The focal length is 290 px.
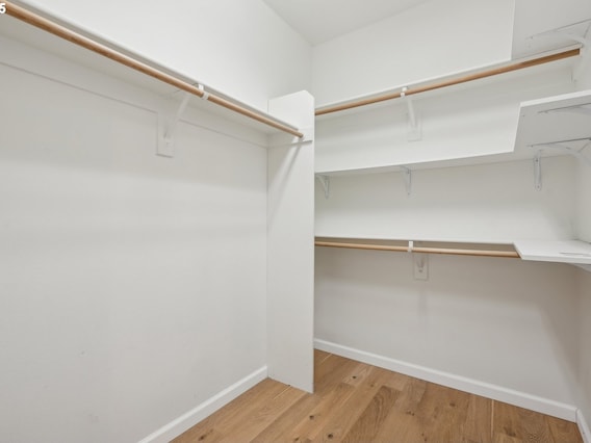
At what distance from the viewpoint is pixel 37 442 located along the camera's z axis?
1.03 metres

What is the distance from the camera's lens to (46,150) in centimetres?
106

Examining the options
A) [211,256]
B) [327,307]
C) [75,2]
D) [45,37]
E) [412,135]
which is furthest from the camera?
[327,307]

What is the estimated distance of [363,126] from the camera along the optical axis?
2.27 meters

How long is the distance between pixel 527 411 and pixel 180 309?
2.06 meters

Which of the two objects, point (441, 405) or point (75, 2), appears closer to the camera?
point (75, 2)

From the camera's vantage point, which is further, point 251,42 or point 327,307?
point 327,307

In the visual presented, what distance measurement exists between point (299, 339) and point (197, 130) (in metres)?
1.44

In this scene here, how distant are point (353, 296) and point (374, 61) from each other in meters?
1.85

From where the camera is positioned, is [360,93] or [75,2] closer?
[75,2]

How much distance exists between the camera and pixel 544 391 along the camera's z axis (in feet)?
5.61

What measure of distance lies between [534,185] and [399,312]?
1.17 m

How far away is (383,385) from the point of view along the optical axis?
1986mm

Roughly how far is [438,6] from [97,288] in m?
2.61

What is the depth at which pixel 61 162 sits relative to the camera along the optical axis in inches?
43.3

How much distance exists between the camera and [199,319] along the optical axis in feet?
5.28

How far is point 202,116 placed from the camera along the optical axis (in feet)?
5.28

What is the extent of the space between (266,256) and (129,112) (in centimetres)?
120

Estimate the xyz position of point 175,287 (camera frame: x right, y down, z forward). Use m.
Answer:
(-0.62, 0.34, 1.49)

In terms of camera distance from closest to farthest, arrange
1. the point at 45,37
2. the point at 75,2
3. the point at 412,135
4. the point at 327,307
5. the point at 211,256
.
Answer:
the point at 45,37 → the point at 75,2 → the point at 211,256 → the point at 412,135 → the point at 327,307

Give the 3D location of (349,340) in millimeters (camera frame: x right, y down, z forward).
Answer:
(433, 969, 2388)

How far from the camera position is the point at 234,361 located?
182 centimetres

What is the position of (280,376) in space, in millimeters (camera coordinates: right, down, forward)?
(-106, 1070, 2012)
